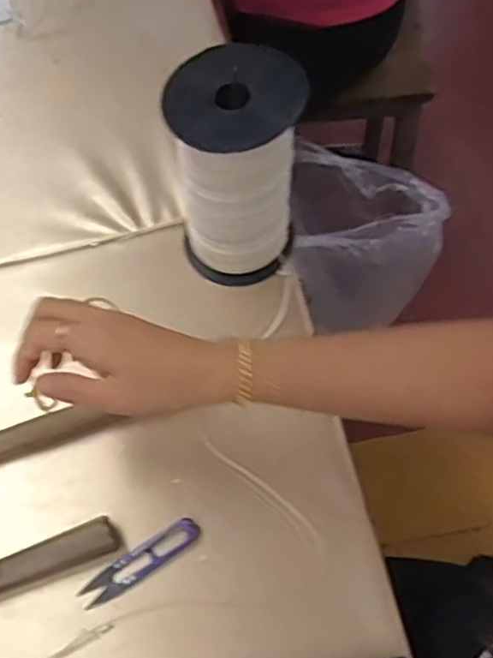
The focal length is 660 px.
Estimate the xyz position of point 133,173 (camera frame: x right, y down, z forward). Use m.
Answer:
(-0.114, -0.149, 0.663)

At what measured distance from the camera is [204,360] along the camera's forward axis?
419 millimetres

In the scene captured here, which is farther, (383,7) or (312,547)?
(383,7)

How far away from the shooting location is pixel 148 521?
0.49 metres

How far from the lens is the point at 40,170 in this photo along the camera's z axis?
2.193 ft

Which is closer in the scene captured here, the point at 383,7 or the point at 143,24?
the point at 143,24

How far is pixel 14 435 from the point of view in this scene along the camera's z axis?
0.52 m

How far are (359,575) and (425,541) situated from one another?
783mm

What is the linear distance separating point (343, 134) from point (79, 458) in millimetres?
1085

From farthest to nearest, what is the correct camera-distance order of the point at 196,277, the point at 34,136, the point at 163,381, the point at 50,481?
1. the point at 34,136
2. the point at 196,277
3. the point at 50,481
4. the point at 163,381

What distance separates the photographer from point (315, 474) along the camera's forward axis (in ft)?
1.69

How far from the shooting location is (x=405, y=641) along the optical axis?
451mm

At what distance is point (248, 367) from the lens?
0.42 meters

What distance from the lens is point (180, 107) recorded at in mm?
473

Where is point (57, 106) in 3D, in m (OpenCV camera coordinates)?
(-0.205, -0.234, 0.717)

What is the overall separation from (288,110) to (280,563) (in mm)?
318

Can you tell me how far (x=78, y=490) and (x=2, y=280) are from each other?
217 millimetres

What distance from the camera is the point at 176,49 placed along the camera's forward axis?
71.7 centimetres

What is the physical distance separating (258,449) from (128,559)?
13.1 centimetres

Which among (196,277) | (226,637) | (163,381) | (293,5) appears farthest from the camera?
(293,5)

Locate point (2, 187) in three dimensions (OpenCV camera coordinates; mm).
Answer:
(-249, -142, 661)

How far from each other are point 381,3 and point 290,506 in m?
0.69

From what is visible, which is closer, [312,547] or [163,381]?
[163,381]
